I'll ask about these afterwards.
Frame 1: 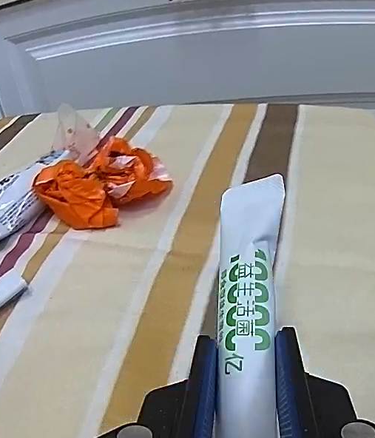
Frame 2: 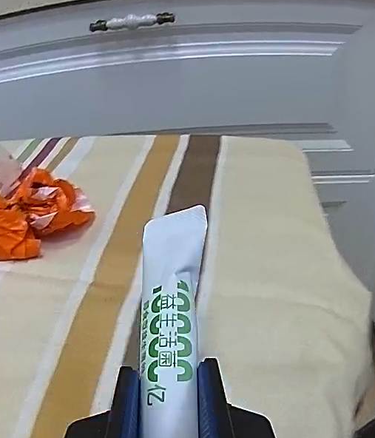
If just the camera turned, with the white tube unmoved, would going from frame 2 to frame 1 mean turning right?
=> no
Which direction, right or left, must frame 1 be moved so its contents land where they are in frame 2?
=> left
